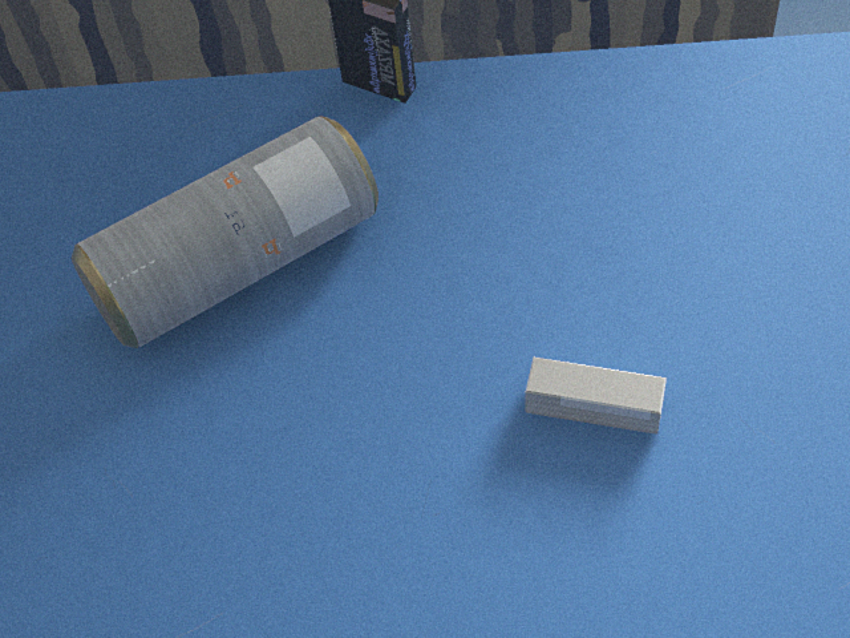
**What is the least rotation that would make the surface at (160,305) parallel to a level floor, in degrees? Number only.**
71

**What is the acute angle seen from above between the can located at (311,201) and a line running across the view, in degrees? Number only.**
34

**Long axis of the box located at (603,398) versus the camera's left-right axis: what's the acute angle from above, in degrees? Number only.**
13

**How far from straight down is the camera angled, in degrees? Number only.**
34

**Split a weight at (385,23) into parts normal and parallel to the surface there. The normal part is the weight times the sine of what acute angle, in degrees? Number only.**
0

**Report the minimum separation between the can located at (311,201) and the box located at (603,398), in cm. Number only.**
10.9

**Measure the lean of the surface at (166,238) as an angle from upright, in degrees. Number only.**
73

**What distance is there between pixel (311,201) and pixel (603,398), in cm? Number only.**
16.0

